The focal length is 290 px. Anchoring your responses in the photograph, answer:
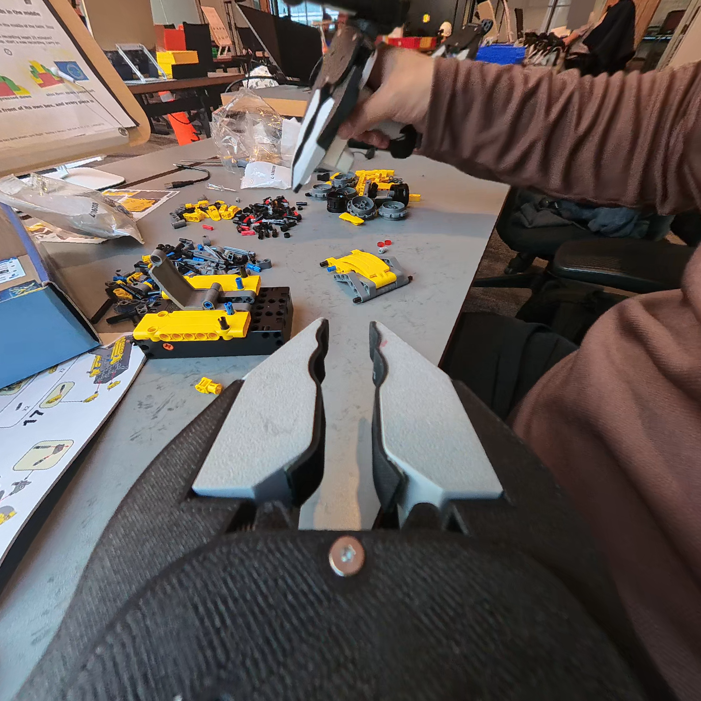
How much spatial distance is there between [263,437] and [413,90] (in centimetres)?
37.1

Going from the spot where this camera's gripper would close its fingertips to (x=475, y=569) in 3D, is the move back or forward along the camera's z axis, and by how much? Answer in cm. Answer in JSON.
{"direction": "back", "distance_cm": 10.4}

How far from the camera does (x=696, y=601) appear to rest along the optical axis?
124 millimetres

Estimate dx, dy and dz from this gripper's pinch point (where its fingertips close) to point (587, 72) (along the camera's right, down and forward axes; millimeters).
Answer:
(1765, -2060, 2040)

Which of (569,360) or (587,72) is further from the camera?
(587,72)

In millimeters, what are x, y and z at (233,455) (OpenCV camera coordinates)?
(-28, 25, 71)

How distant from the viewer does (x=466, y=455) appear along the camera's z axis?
71 mm

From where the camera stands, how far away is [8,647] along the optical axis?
11.5 centimetres

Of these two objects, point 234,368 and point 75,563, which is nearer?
point 75,563

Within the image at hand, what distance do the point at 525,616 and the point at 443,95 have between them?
1.291ft

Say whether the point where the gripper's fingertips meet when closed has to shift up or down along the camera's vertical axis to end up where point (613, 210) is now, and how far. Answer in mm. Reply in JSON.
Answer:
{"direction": "up", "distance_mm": 358}

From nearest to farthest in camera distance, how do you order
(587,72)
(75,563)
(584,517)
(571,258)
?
(75,563) → (584,517) → (571,258) → (587,72)

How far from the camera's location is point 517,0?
16.309 ft

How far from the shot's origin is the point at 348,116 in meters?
0.308

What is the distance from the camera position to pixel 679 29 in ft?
15.965

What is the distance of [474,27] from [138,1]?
1771mm

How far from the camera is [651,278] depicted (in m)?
0.300

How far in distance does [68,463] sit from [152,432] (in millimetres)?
39

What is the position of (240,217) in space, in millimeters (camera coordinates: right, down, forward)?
(-150, -180, 400)

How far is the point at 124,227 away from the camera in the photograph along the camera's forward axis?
334mm

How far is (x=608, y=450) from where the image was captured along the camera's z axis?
17.1 cm

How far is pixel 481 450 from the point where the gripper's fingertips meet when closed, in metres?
0.095

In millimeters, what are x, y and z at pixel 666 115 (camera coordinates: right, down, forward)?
(296, -220, 275)

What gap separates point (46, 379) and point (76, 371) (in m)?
0.018

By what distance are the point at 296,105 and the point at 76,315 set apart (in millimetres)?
733

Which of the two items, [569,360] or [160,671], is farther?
[569,360]

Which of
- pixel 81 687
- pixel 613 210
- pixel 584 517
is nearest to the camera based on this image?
pixel 81 687
